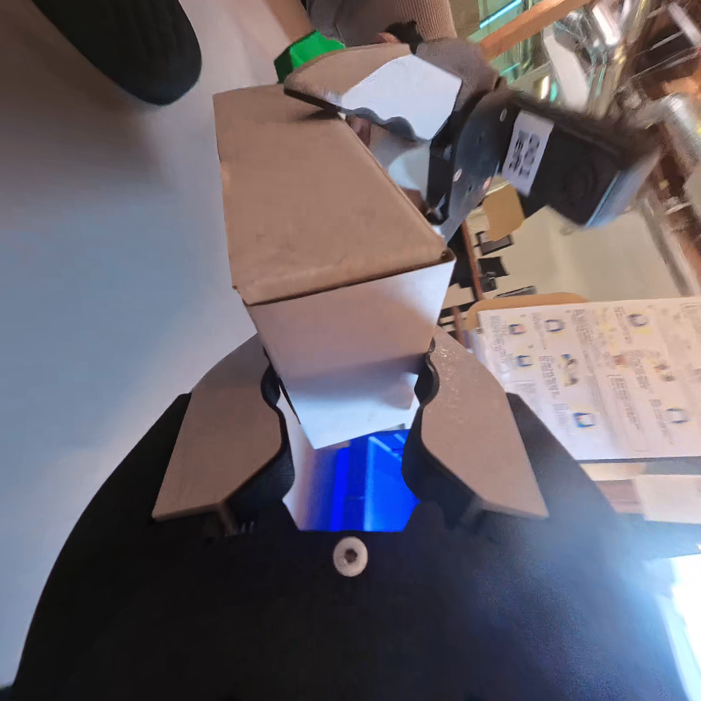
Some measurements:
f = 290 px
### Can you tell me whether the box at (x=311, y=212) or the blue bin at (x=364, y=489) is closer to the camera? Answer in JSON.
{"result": "box"}

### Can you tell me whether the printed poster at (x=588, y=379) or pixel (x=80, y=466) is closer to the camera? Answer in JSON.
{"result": "pixel (x=80, y=466)"}

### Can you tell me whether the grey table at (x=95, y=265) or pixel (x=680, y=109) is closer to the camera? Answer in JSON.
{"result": "grey table at (x=95, y=265)"}

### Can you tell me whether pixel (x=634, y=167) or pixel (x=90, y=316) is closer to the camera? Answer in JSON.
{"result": "pixel (x=634, y=167)"}

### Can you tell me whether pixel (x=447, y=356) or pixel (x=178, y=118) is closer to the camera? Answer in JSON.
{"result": "pixel (x=447, y=356)"}

